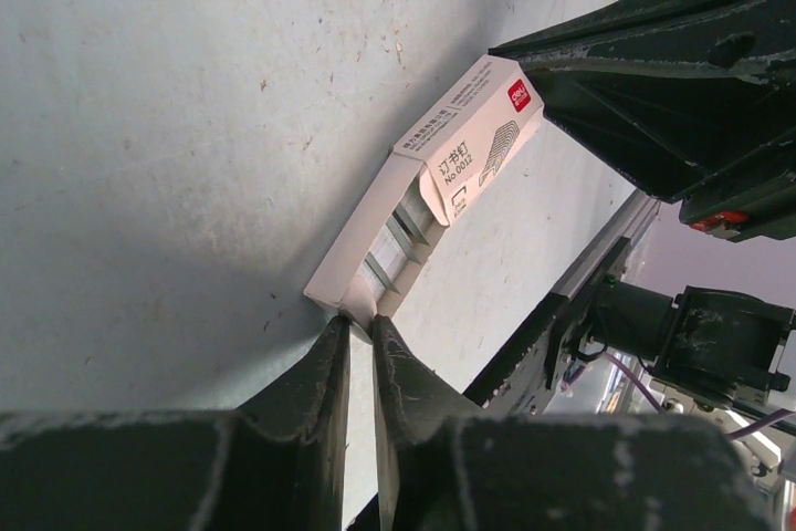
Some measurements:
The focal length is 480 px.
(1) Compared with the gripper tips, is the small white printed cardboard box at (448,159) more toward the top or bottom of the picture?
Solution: Top
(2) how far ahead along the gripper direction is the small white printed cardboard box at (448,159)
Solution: About 1.4 inches
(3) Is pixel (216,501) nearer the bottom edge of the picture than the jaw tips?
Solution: Yes
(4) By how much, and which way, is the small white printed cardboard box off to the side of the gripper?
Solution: Right by 1.1 inches
